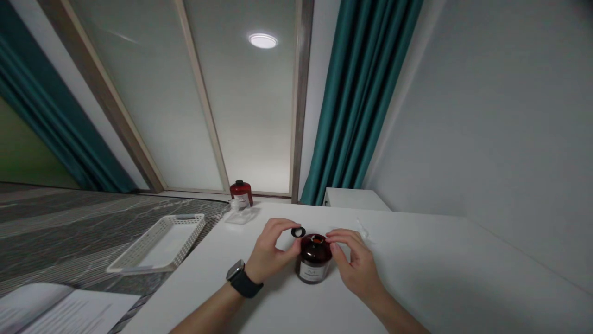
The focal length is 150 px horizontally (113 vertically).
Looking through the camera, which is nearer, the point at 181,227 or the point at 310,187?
the point at 181,227

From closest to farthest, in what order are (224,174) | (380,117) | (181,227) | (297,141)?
(181,227), (380,117), (297,141), (224,174)

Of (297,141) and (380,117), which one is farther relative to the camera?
(297,141)

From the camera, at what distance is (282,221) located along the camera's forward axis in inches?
10.94

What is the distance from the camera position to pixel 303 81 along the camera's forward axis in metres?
1.005

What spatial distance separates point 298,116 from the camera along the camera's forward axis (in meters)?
1.127

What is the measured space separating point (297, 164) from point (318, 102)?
0.702 m

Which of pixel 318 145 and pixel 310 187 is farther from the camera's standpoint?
pixel 310 187

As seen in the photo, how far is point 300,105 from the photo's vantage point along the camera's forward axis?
1.103 metres

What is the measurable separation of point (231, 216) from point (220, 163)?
1.298 m

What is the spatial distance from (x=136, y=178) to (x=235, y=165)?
1245 mm

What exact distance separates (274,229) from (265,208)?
0.334m

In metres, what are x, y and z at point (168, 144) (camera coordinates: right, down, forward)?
(-1.366, -0.348, 1.558)

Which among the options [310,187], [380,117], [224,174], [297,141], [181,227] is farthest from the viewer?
[224,174]

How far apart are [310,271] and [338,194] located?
3.113ft

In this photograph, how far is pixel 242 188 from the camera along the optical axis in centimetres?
53.8

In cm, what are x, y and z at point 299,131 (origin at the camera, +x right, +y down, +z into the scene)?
(2.6, -40.2, 117.7)

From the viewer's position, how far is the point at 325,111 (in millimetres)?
993

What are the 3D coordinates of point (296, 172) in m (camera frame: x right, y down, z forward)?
(0.008, 0.047, 1.466)

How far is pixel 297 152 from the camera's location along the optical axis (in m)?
1.327

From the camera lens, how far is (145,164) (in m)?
1.730

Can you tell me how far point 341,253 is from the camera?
260 mm

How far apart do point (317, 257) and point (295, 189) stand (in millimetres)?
1293
